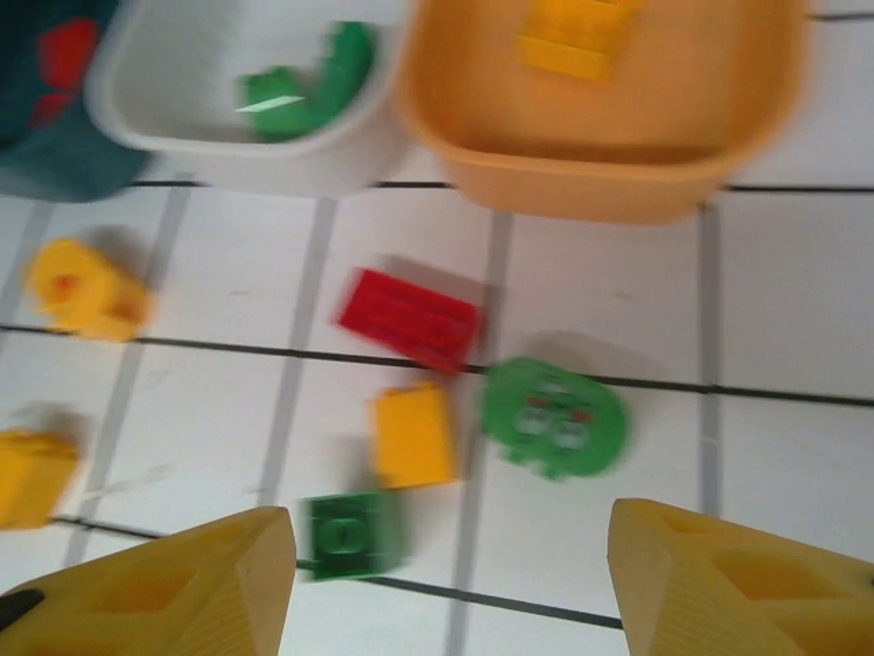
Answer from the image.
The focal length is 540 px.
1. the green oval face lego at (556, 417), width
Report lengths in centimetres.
3.7 cm, roughly.
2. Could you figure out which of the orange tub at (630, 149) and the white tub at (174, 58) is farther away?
The more distant is the white tub.
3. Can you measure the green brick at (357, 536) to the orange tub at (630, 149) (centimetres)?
Approximately 22.5 cm.
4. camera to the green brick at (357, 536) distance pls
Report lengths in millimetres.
208 mm.
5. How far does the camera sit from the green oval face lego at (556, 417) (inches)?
I'd say 8.5 in.
